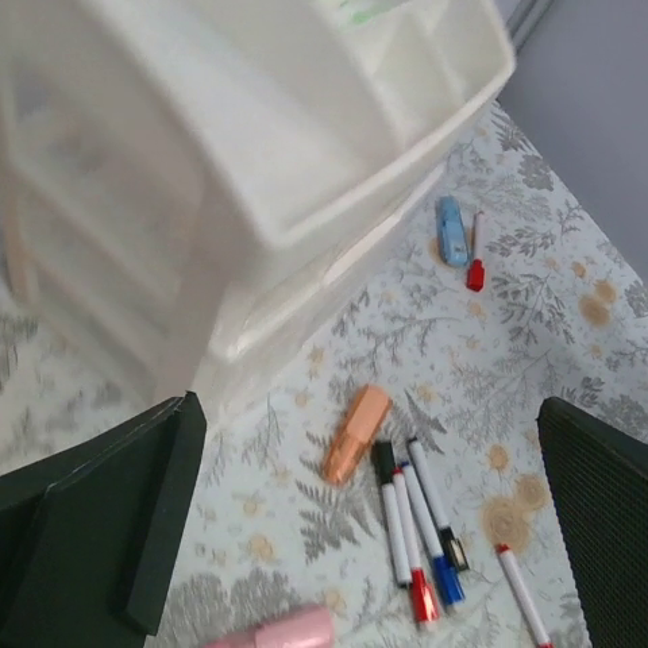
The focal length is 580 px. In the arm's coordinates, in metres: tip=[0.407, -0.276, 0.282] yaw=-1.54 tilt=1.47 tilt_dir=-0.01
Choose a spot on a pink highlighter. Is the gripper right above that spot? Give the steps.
Pink highlighter: pixel (315, 620)
Where the gripper would land: (204, 584)
Error right in the image ≈ 0.068 m
Error up in the image ≈ -0.018 m
Image right, in the arm's axes = (cos(yaw), sin(yaw)) = (cos(-1.54), sin(-1.54)) = (0.031, -1.000)
Image up, in the arm's axes = (-sin(yaw), cos(yaw)) = (1.000, 0.031)
Move = error right × image right + error up × image up = 0.068 × (0.031, -1.000) + (-0.018) × (1.000, 0.031) = (-0.016, -0.069) m
Target = tip + move = (0.407, -0.276) + (-0.016, -0.069) = (0.391, -0.345) m
Length of the move = √((-0.016)² + (-0.069)²) = 0.071 m
Lined up (within 0.02 m)? 0.071 ≥ 0.02, so no
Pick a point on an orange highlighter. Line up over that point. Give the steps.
Orange highlighter: pixel (370, 405)
Where the gripper would land: (204, 584)
Error right in the image ≈ 0.102 m
Error up in the image ≈ 0.132 m
Image right, in the arm's axes = (cos(yaw), sin(yaw)) = (cos(-1.54), sin(-1.54)) = (0.031, -1.000)
Image up, in the arm's axes = (-sin(yaw), cos(yaw)) = (1.000, 0.031)
Move = error right × image right + error up × image up = 0.102 × (0.031, -1.000) + 0.132 × (1.000, 0.031) = (0.135, -0.098) m
Target = tip + move = (0.407, -0.276) + (0.135, -0.098) = (0.542, -0.374) m
Length of the move = √(0.135² + (-0.098)²) = 0.167 m
Lined up before the move (within 0.02 m)? 0.167 ≥ 0.02, so no
